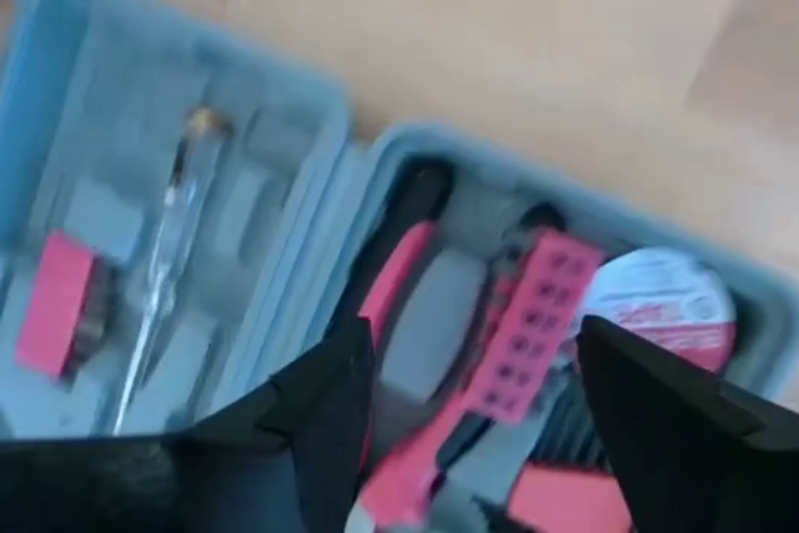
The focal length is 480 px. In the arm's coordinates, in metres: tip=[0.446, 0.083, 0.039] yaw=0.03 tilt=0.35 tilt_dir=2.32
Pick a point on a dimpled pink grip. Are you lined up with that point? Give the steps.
Dimpled pink grip: pixel (562, 264)
Spot straight below the gripper: (505, 329)
Offset right in the picture ≈ 0.015 m
Offset up in the picture ≈ 0.018 m
Picture right, in the arm's axes = (cos(yaw), sin(yaw)) = (cos(0.03), sin(0.03)) = (1.000, 0.030)
Picture up, in the arm's axes = (-sin(yaw), cos(yaw)) = (-0.030, 1.000)
Move = offset right · picture right + offset up · picture up = 0.015 · (1.000, 0.030) + 0.018 · (-0.030, 1.000) = (0.014, 0.018) m
Goal = tip + move = (0.446, 0.083) + (0.014, 0.018) = (0.460, 0.101) m
Length of the move = √(0.014² + 0.018²) = 0.023 m
Lined up (within 0.02 m)? 0.023 ≥ 0.02, so no
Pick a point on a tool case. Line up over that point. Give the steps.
Tool case: pixel (111, 64)
Spot straight below the gripper: (505, 329)
Offset right in the picture ≈ -0.143 m
Offset up in the picture ≈ 0.085 m
Picture right, in the arm's axes = (cos(yaw), sin(yaw)) = (cos(0.03), sin(0.03)) = (1.000, 0.030)
Picture up, in the arm's axes = (-sin(yaw), cos(yaw)) = (-0.030, 1.000)
Move = offset right · picture right + offset up · picture up = -0.143 · (1.000, 0.030) + 0.085 · (-0.030, 1.000) = (-0.146, 0.081) m
Goal = tip + move = (0.446, 0.083) + (-0.146, 0.081) = (0.300, 0.164) m
Length of the move = √((-0.146)² + 0.081²) = 0.167 m
Lined up to begin with (within 0.02 m)? 0.167 ≥ 0.02, so no
